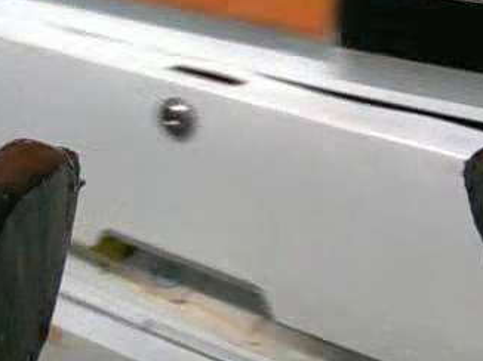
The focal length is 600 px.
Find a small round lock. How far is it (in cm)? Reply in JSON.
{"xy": [175, 117], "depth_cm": 31.2}
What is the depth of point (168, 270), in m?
0.436
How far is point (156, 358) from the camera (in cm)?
44.4
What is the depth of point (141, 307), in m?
0.449
